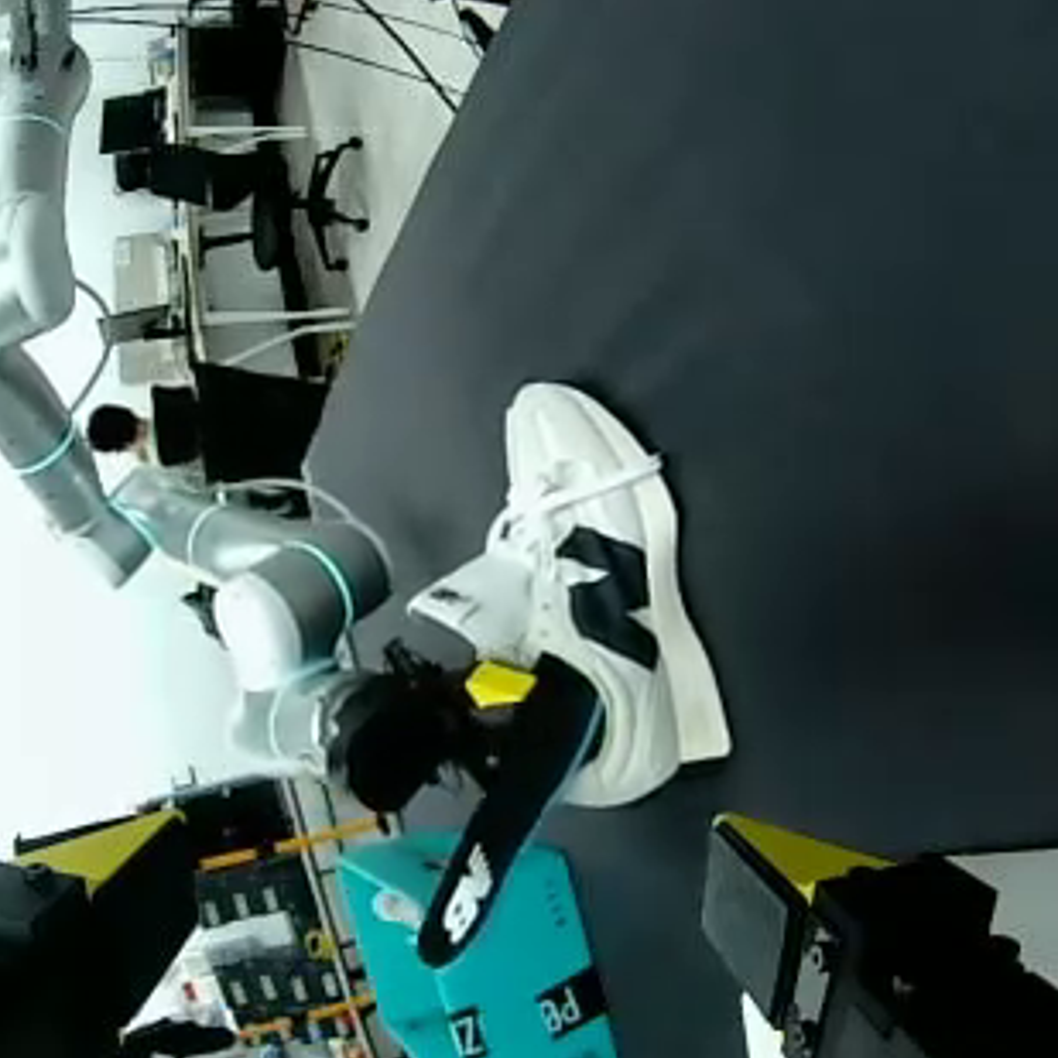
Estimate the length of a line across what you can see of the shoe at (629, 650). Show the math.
Real size ≈ 21.1 cm
Endpoints: (507, 499), (713, 755)
Size in the image = √((713 - 507)² + (755 - 499)²) = 329 px
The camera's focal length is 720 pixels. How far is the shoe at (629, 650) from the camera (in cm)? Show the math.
Depth = focal length · real size / size in the image = 720 · 21.1 / 329 = 46.2 cm
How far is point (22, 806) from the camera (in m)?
2.810
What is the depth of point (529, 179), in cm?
52.3
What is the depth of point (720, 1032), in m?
0.453
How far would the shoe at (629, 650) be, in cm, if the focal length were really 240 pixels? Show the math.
Depth = focal length · real size / size in the image = 240 · 21.1 / 329 = 15.4 cm
